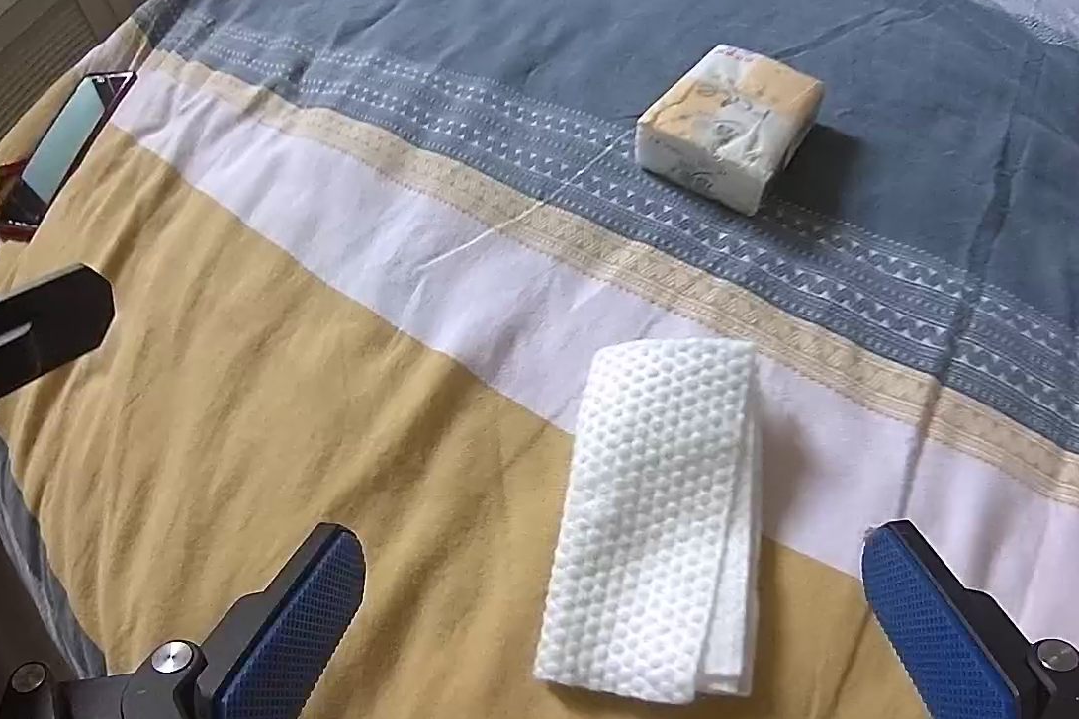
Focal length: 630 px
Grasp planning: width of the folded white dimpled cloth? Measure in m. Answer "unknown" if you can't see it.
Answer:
The width across the folded white dimpled cloth works out to 0.053m.
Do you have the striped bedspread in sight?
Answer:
Yes.
